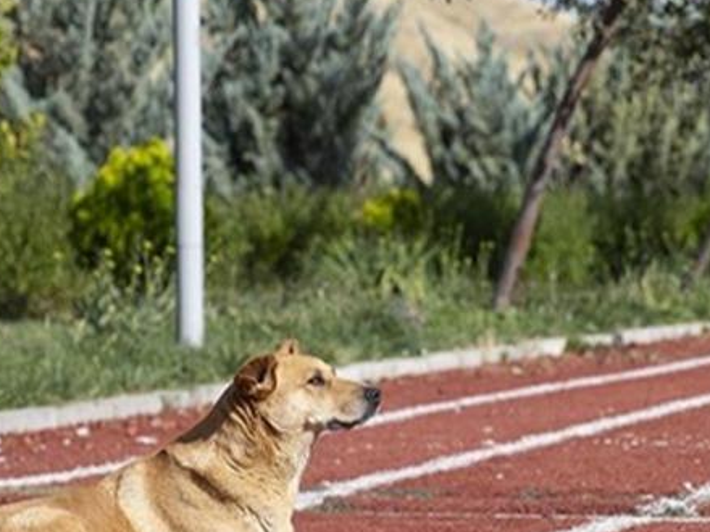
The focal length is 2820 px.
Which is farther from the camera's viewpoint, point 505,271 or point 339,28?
point 339,28

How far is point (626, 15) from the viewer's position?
3181cm

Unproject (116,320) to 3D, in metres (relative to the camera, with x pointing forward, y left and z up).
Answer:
(24.19, 2.04, -0.46)

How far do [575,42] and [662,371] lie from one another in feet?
44.2

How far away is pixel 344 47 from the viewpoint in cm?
4419

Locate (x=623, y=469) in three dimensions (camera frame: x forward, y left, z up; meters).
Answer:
(14.66, -1.40, -1.07)

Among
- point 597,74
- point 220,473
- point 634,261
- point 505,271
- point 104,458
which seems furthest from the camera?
point 597,74

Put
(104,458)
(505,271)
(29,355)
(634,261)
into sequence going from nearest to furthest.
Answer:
(104,458), (29,355), (505,271), (634,261)

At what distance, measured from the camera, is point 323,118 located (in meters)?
44.0

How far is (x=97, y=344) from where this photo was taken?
23.3m

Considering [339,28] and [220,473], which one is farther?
[339,28]

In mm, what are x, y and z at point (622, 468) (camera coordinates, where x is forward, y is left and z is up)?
(14755, -1403, -1064)

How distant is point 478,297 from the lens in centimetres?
3224

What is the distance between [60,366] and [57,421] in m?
2.22

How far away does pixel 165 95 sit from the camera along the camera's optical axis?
1713 inches

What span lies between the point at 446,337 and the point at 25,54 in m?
18.2

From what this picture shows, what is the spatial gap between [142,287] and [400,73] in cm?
1610

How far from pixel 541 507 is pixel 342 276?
61.2 feet

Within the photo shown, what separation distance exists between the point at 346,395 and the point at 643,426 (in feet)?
29.1

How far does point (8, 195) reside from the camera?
31225mm

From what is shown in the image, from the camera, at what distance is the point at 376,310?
27.2 m

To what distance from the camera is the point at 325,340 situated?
25031 millimetres

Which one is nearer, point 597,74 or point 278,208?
point 278,208
